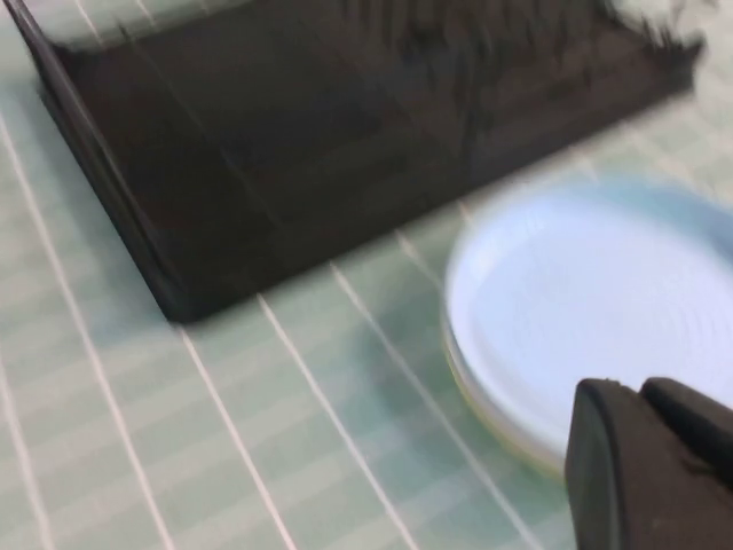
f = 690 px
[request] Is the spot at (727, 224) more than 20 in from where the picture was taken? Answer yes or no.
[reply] no
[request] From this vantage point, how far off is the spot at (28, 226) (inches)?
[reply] 18 in
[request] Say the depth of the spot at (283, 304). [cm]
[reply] 41 cm
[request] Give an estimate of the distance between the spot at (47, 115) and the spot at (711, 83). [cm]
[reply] 49 cm
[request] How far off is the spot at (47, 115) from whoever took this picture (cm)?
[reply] 54 cm
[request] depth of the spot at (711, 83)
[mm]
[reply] 501 mm
